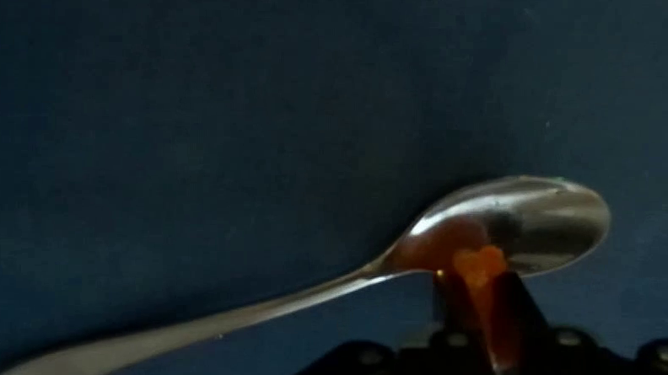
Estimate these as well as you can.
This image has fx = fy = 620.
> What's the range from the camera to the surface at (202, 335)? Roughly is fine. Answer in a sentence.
From the viewpoint of this photo, the surface at (202, 335) is 0.17 m away.
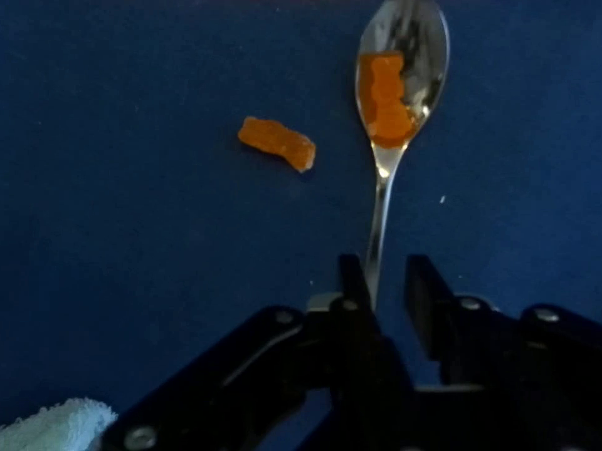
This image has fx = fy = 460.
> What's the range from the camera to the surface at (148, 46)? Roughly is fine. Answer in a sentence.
From the viewpoint of this photo, the surface at (148, 46) is 0.18 m away.
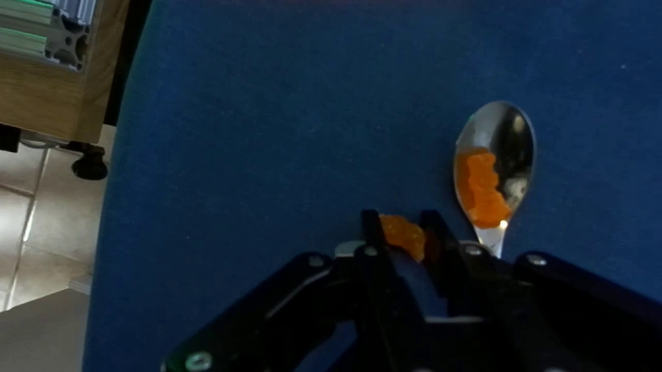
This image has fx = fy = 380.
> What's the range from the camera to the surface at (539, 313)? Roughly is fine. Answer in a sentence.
From the viewpoint of this photo, the surface at (539, 313) is 0.09 m away.
